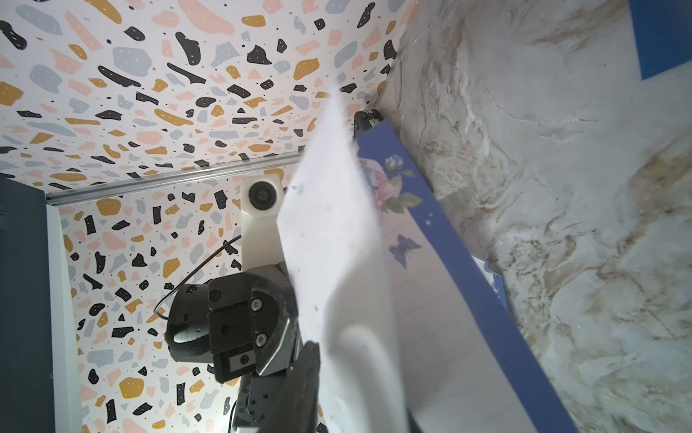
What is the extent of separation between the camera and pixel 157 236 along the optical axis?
2.477ft

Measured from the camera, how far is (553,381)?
276mm

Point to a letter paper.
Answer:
[408,240]

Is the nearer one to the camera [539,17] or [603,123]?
[603,123]

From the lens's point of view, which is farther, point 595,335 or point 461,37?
point 461,37

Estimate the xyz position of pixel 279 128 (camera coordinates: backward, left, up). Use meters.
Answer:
(-0.657, 0.165, 0.219)

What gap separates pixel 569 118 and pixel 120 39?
567 millimetres

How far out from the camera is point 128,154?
618 mm

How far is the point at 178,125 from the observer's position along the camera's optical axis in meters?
0.557

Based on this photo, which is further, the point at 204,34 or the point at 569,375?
the point at 204,34

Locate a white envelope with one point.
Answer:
(329, 224)

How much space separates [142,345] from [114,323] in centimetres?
10.1

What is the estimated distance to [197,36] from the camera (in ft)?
1.228

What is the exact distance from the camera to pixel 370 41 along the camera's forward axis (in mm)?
463

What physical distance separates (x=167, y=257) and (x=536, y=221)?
0.904 meters

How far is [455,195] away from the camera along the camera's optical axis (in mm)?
385

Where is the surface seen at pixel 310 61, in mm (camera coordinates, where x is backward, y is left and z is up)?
(-469, 58, 276)

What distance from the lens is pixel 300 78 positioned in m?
0.503

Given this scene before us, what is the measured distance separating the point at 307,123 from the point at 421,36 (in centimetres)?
35.6
